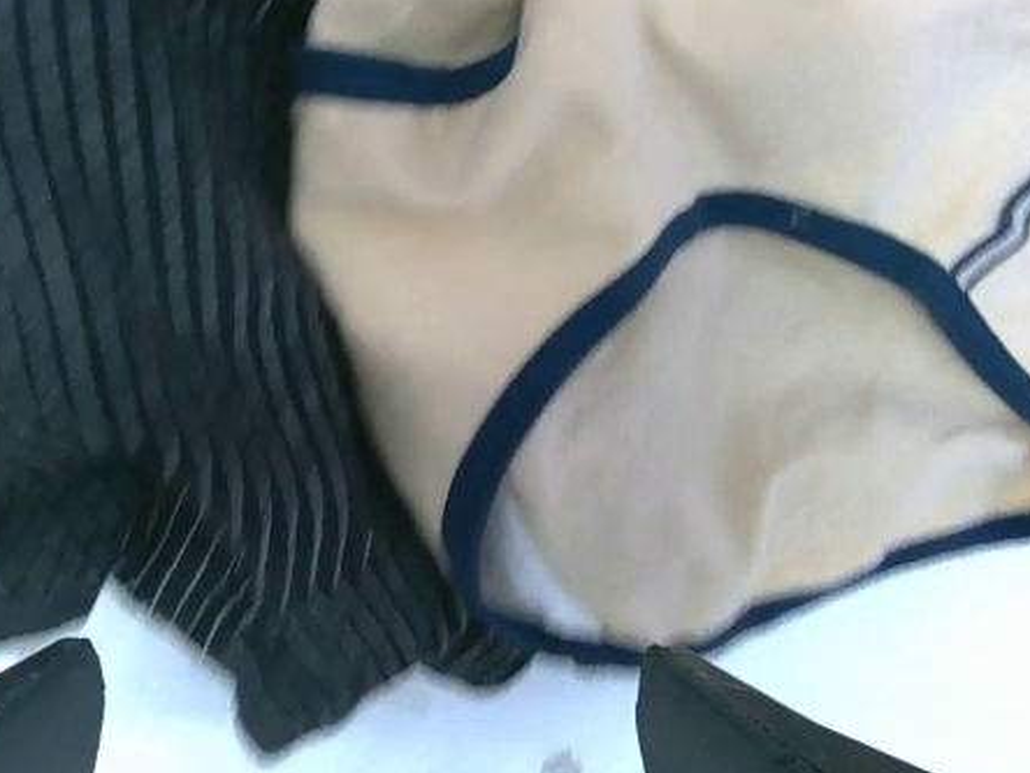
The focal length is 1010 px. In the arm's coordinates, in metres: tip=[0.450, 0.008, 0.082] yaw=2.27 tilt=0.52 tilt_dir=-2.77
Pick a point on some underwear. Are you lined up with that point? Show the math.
Underwear: at (808, 256)
Spot straight below the gripper: (333, 559)
Gap right in the image ~ 0.101 m
Gap up in the image ~ 0.048 m
Image right, in the arm's axes = (cos(yaw), sin(yaw)) = (cos(2.27), sin(2.27)) = (-0.644, 0.765)
Image up, in the arm's axes = (-sin(yaw), cos(yaw)) = (-0.765, -0.644)
Move = gap right * image right + gap up * image up = 0.101 * (-0.644, 0.765) + 0.048 * (-0.765, -0.644) = (-0.102, 0.046) m
Target = tip + move = (0.450, 0.008) + (-0.102, 0.046) = (0.348, 0.054) m
Distance to move = sqrt((-0.102)**2 + 0.046**2) = 0.112 m
Lined up (within 0.02 m)? 0.112 >= 0.02, so no
